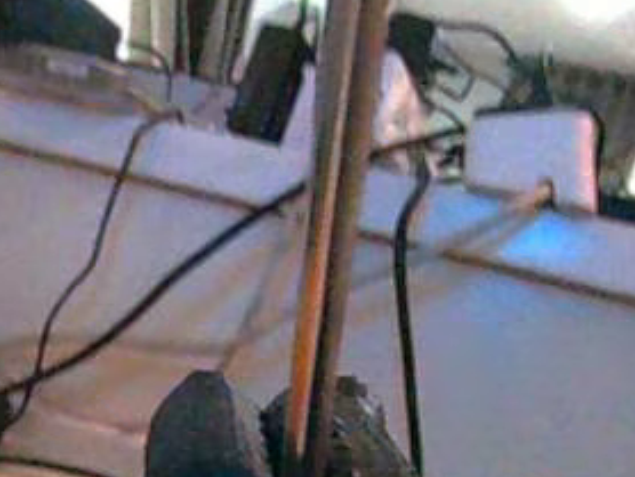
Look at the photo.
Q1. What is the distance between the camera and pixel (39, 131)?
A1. 58.3 cm

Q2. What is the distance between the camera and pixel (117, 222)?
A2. 57.7 cm

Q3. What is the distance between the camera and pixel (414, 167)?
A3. 53.7 cm

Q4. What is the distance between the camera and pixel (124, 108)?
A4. 56.3 cm

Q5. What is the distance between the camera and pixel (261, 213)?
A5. 50.1 cm

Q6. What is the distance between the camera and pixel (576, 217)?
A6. 50.7 cm

